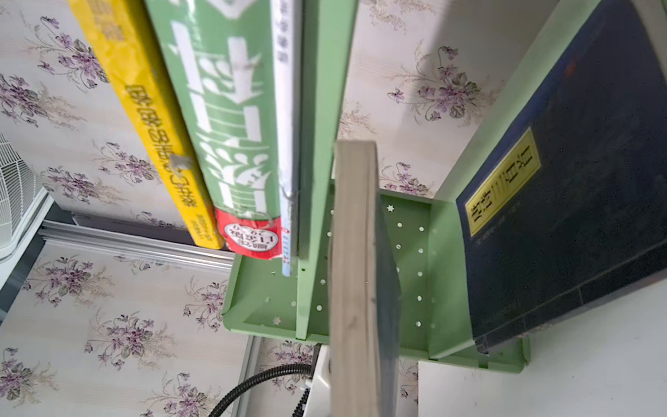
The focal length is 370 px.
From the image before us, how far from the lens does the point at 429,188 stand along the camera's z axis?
710 mm

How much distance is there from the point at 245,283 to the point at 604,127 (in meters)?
0.358

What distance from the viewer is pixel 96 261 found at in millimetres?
921

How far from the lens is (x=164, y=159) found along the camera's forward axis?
125mm

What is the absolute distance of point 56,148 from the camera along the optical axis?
809mm

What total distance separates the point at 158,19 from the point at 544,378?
17.74 inches

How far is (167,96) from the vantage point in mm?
105

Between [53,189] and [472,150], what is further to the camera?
[53,189]

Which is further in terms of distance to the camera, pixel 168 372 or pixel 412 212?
pixel 168 372

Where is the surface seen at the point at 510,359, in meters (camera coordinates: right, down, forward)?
(0.212, 0.168, 0.410)

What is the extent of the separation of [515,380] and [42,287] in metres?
1.015

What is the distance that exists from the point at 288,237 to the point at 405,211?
0.358 meters

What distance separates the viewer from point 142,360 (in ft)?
2.672

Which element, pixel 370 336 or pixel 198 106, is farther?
pixel 198 106

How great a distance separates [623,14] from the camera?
178 mm

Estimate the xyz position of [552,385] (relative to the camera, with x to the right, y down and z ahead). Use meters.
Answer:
(0.233, 0.176, 0.362)

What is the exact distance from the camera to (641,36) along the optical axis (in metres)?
0.166

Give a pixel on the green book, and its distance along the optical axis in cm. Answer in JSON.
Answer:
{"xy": [220, 94], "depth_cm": 9.7}
